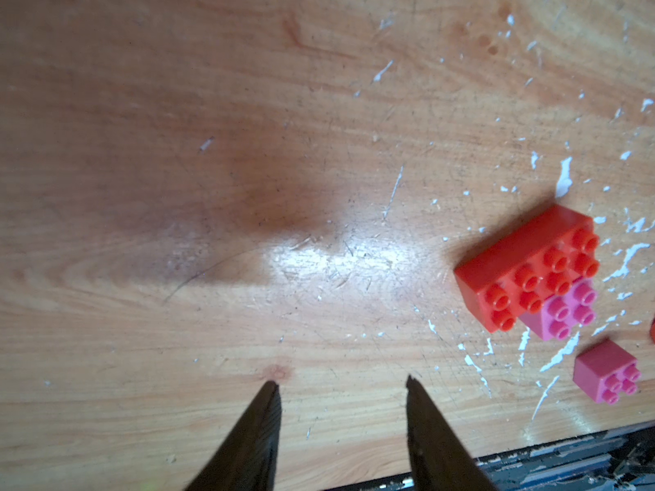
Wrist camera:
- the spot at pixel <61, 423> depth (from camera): 13.1 cm
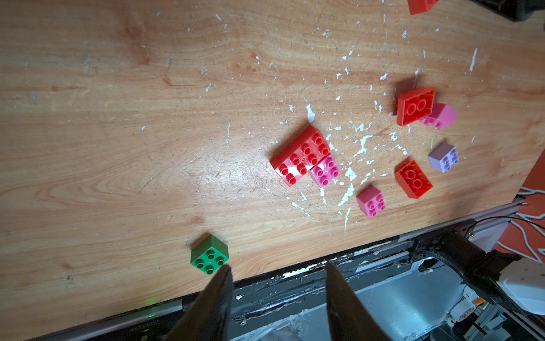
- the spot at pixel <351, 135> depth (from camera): 24.6 cm
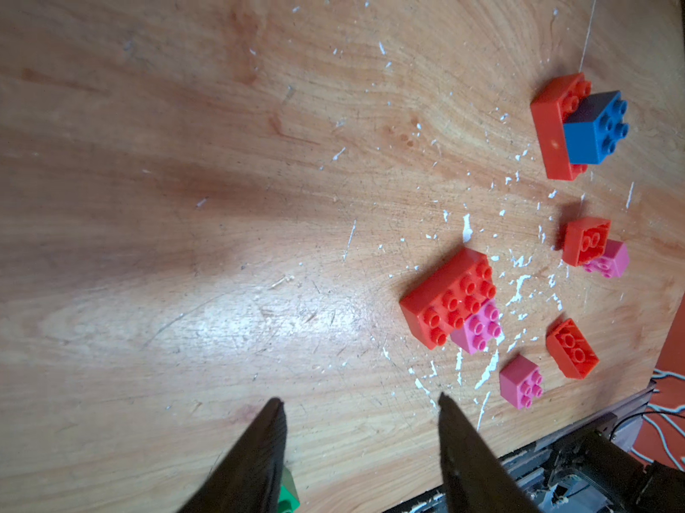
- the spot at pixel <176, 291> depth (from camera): 12.9 cm
